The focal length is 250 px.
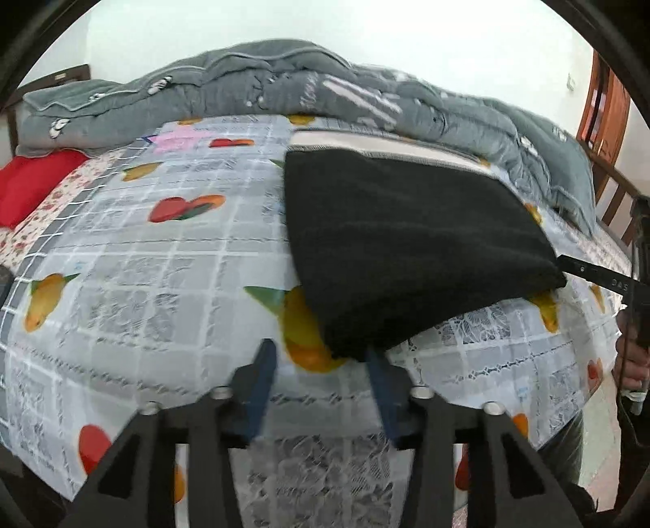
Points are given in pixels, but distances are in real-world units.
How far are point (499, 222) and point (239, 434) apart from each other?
0.285m

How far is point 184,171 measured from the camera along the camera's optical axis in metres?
0.271

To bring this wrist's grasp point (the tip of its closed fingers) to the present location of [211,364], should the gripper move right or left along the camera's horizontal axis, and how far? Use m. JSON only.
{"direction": "left", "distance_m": 0.057}

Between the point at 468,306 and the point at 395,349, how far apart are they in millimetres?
57

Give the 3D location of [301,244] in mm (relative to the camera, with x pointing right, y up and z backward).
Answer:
(-14, 26, -172)

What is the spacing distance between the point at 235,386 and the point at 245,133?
1.524 ft

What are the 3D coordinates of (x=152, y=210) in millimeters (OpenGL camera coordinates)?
(-172, 72, -206)

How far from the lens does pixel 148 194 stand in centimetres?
22.8

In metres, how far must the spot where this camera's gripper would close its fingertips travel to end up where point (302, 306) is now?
0.031

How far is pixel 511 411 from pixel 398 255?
0.452ft

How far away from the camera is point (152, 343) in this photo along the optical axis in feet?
0.385

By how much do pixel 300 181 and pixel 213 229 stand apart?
94 mm

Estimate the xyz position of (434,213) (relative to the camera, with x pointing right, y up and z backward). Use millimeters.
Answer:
(100, 60, -198)

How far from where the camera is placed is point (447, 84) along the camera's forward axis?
23.67 inches

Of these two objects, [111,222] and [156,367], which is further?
[111,222]

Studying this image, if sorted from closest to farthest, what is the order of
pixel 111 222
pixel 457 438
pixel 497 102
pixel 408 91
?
pixel 457 438
pixel 111 222
pixel 408 91
pixel 497 102

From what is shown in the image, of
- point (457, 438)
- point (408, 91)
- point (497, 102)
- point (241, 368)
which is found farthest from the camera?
point (497, 102)

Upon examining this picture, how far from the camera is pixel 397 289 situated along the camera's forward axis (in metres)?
0.133

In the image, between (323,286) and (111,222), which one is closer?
(323,286)

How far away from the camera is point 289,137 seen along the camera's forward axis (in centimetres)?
40.6

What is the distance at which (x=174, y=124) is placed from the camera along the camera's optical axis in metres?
0.386

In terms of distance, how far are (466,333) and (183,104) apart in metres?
0.650

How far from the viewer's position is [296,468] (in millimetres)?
93

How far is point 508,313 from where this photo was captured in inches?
6.78

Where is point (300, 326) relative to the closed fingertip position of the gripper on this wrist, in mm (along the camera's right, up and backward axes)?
(-12, 9, -12)

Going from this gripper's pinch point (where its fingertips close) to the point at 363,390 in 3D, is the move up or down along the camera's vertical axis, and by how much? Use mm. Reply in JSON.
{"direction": "down", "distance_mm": 23}

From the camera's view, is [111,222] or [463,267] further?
[111,222]
